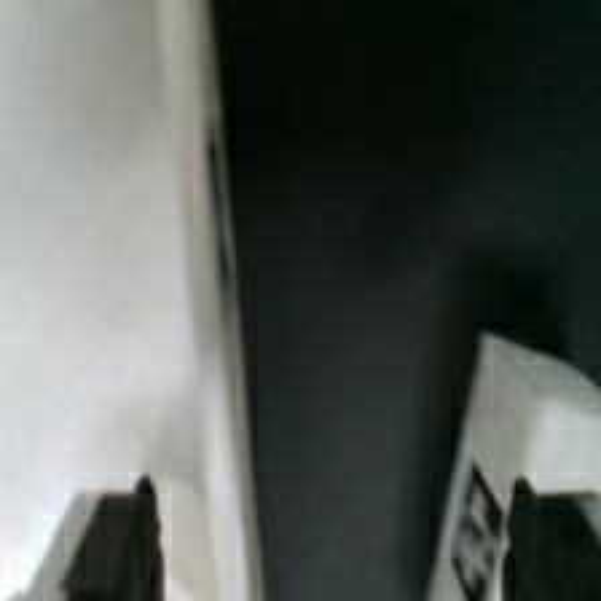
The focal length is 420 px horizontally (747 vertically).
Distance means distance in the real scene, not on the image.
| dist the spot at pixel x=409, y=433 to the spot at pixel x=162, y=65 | 0.10 m |
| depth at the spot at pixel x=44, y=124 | 0.11 m |
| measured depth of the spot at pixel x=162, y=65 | 0.11 m |
